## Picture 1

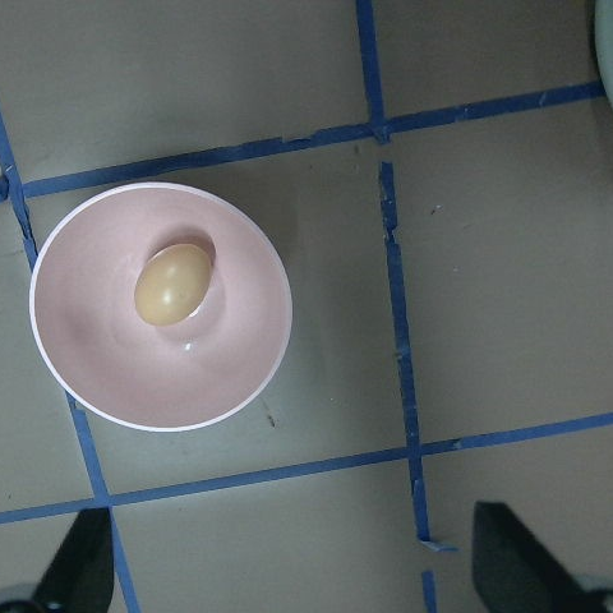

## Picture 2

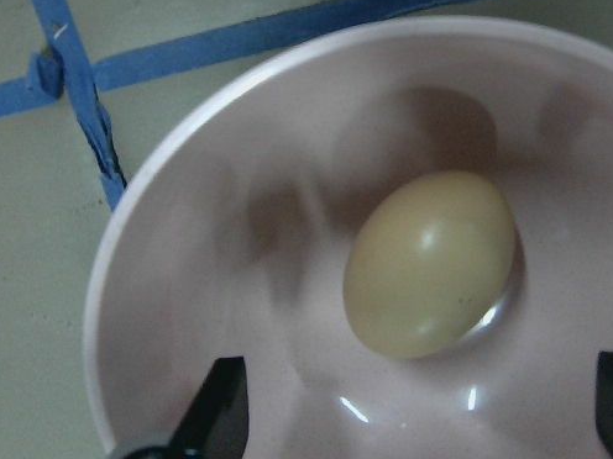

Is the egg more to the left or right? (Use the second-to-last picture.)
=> left
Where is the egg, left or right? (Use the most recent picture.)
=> right
